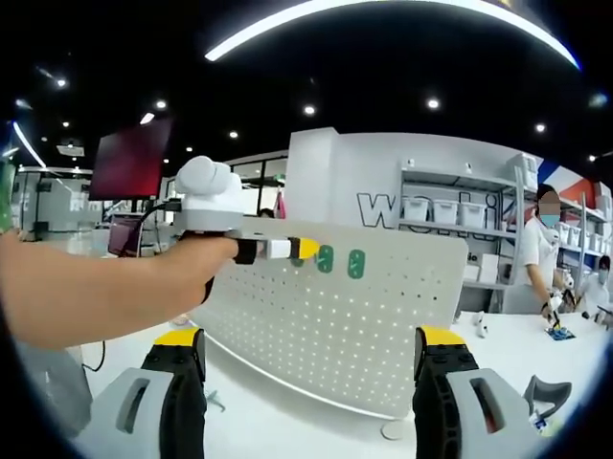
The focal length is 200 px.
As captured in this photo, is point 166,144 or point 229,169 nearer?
point 229,169

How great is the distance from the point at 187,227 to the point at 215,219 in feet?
0.10

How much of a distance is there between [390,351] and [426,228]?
2.44 meters

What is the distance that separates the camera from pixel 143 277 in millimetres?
122

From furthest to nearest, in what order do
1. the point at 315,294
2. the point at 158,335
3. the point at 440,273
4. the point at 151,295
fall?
the point at 158,335 > the point at 315,294 > the point at 440,273 > the point at 151,295

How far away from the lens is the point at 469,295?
77.90 inches

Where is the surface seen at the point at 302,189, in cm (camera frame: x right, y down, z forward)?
(-10.5, -66.8, 283.1)

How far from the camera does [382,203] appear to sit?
8.408 ft

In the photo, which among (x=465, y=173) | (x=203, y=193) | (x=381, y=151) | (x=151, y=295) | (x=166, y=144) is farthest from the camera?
(x=381, y=151)

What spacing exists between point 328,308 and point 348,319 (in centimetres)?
3.9

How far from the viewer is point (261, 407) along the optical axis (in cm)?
29.0

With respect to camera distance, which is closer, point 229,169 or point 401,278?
point 229,169

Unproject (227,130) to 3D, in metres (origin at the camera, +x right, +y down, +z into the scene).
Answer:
(-1.773, -2.300, 3.687)

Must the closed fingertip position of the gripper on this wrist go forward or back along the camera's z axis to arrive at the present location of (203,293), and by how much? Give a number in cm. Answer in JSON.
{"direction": "forward", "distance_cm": 4.1}

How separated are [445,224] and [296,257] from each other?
6.705 feet

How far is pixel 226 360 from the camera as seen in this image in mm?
426

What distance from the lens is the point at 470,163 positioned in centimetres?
195.7

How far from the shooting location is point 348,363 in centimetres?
30.6

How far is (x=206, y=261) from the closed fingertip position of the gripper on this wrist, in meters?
0.12

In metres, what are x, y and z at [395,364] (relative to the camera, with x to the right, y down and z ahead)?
(0.143, 0.214, 0.266)

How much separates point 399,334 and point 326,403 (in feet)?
0.77

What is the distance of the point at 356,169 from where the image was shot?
2.72 metres

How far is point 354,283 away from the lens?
30.2 centimetres

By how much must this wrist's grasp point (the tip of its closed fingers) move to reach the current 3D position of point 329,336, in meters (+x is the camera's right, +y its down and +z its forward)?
(0.023, 0.119, 0.196)

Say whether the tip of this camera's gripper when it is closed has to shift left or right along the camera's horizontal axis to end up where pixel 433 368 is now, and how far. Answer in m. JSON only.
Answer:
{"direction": "right", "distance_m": 0.040}

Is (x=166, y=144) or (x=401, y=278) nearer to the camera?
(x=401, y=278)

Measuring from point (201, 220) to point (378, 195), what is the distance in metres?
2.68
